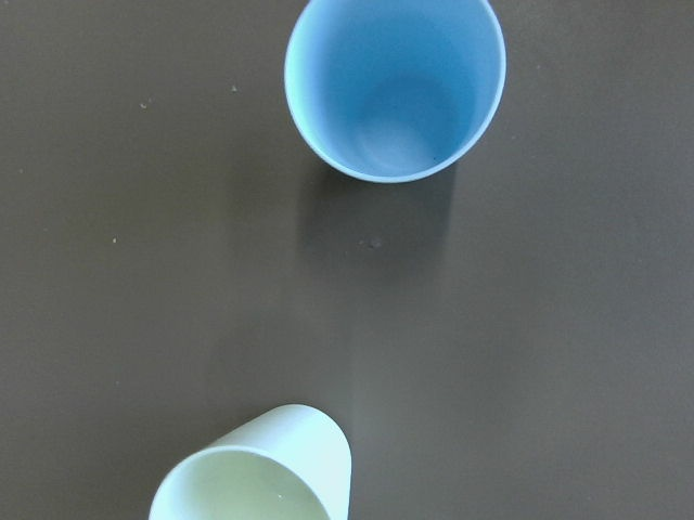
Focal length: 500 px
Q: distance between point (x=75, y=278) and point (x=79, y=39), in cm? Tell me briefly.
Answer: In the real scene, point (x=75, y=278) and point (x=79, y=39) are separated by 13.6 cm, point to point.
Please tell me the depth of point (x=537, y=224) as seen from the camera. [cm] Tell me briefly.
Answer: The range from the camera to point (x=537, y=224) is 24.4 cm.
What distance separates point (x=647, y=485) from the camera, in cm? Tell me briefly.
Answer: The range from the camera to point (x=647, y=485) is 23.9 cm.
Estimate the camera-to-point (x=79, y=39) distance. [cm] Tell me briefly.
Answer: Along the camera's viewing axis, point (x=79, y=39) is 28.4 cm out.
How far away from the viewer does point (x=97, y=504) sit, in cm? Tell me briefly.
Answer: Point (x=97, y=504) is at a depth of 29.1 cm.
